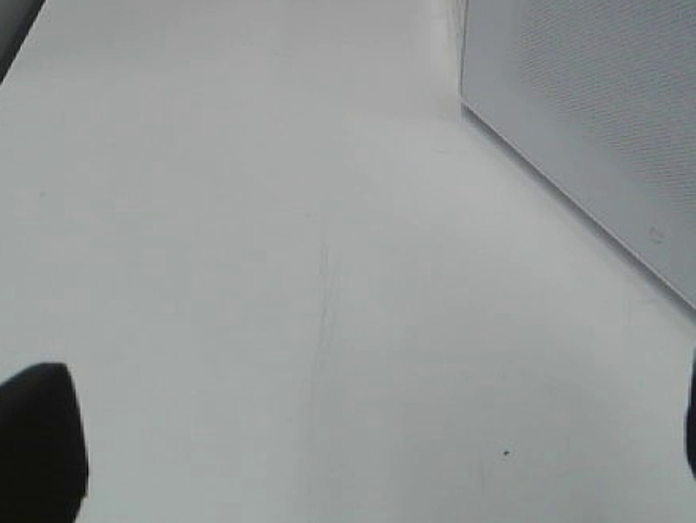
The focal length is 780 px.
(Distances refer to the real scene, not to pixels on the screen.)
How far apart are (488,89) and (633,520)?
276 millimetres

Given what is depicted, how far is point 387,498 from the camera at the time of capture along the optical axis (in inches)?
14.75

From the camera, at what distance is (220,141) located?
1.792 feet

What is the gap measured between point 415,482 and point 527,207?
0.19 meters

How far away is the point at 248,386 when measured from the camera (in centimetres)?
41.9

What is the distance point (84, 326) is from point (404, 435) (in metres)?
0.19

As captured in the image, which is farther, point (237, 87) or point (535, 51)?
point (237, 87)

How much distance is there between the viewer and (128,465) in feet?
1.30

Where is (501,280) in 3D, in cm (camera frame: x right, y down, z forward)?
(8.9, 1.1, 45.2)

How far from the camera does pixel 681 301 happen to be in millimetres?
434

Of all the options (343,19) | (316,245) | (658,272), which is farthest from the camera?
(343,19)

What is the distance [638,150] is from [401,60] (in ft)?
0.80

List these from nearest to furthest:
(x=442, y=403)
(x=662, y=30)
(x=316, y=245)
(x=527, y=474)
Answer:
1. (x=662, y=30)
2. (x=527, y=474)
3. (x=442, y=403)
4. (x=316, y=245)

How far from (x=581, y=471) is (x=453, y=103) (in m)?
0.28

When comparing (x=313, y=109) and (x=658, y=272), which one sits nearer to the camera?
(x=658, y=272)

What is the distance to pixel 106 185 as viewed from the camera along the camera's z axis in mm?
525

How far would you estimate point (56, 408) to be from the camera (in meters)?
0.12

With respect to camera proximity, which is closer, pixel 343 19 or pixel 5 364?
pixel 5 364

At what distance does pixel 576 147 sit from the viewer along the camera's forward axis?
0.45 metres

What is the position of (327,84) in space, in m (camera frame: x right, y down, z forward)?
(-0.015, -0.133, 0.579)

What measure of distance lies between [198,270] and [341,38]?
248 mm

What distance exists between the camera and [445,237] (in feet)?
1.56

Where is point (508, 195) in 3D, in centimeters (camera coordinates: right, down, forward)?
(10.4, -4.3, 49.5)
